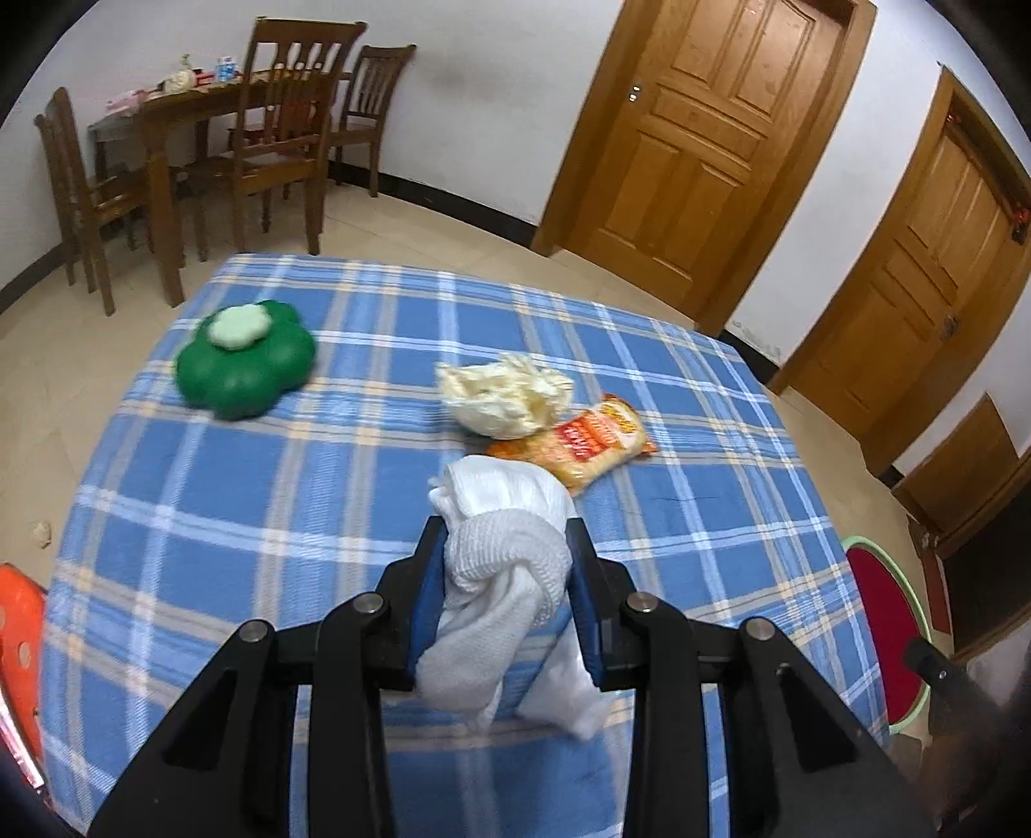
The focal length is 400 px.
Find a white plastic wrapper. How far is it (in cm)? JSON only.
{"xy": [513, 397], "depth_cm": 20.0}
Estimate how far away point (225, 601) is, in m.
0.128
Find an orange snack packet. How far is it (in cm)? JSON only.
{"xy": [606, 434], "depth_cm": 22.7}
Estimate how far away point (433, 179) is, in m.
1.754
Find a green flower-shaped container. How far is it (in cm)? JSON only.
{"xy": [234, 382], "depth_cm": 17.5}
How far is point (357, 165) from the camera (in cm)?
181.8
